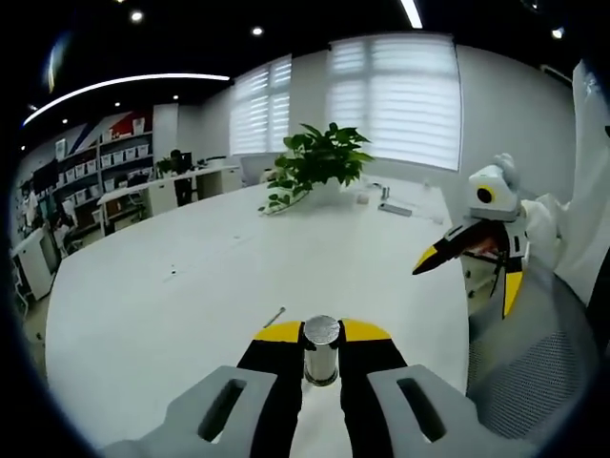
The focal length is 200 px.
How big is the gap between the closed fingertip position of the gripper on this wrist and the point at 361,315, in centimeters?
21.3

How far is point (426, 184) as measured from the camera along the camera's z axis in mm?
1444

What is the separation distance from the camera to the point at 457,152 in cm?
173.1

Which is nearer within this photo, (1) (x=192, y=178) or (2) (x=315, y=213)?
(2) (x=315, y=213)

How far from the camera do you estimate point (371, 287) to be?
0.370 meters

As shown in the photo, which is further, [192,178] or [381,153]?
[192,178]

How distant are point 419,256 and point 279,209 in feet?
1.773

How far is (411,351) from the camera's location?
0.751ft

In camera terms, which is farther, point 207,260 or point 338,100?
point 338,100

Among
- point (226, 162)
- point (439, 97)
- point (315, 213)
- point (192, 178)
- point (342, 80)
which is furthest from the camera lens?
point (226, 162)

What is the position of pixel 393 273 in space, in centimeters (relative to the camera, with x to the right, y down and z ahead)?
(16.4, 8.8, 41.3)

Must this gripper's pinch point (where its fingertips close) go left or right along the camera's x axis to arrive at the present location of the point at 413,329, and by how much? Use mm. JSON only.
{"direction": "right", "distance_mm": 146}

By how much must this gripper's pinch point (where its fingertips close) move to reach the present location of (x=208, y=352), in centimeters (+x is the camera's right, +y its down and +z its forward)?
(-15.7, 10.9, 10.0)

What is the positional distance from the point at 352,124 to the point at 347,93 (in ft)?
1.532

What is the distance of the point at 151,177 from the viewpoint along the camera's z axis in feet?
8.470

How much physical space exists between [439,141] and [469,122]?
467 mm

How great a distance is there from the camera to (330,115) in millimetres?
2389

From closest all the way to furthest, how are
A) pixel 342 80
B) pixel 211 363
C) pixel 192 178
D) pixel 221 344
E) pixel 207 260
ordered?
pixel 211 363, pixel 221 344, pixel 207 260, pixel 342 80, pixel 192 178

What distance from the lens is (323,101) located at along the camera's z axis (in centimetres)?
236.3

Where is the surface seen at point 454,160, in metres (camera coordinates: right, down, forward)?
(1.522, -0.807, 1.776)

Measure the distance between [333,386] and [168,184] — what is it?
2.894 m

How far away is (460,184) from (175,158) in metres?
3.955

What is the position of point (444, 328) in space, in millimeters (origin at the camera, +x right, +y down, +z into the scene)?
(209, 157, 257)

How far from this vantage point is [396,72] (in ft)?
5.683

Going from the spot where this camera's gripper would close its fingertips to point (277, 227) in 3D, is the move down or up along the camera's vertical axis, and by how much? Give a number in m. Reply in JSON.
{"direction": "up", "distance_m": 0.076}

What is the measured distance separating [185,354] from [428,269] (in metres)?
0.370

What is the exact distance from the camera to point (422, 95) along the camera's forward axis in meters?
1.706
